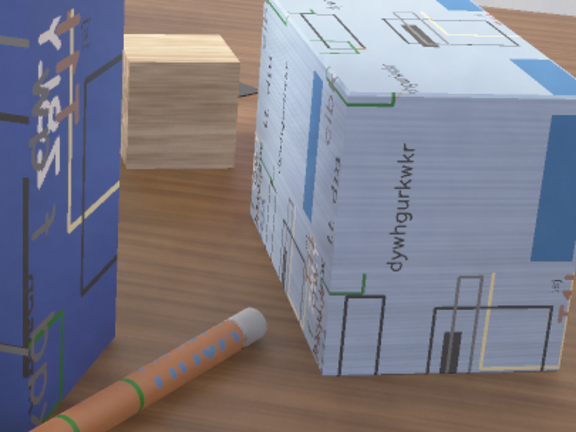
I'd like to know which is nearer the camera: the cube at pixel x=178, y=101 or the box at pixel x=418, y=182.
The box.

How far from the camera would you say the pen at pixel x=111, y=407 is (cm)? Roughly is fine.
34 centimeters.

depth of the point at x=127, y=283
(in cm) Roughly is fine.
43 centimeters.

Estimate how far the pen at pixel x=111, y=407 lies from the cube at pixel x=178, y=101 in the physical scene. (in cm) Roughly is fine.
20 centimeters.

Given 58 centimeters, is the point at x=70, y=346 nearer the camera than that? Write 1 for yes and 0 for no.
1

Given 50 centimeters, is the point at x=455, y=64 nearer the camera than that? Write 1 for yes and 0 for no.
1

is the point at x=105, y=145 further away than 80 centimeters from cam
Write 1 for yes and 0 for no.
0

